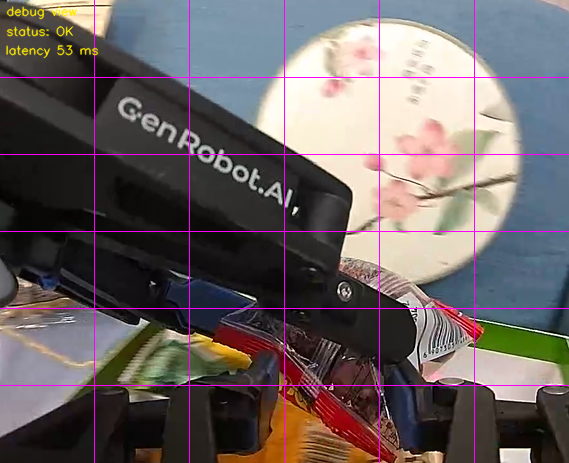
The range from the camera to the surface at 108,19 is 38.1 centimetres.
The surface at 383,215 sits 34.2 centimetres from the camera.
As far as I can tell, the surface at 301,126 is 35.4 centimetres from the camera.
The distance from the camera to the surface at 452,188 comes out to 32.3 centimetres.
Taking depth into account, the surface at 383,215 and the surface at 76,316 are 26.8 centimetres apart.
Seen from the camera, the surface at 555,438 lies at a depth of 6.5 centimetres.
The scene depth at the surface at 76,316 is 38.0 centimetres.
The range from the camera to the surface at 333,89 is 34.2 centimetres.
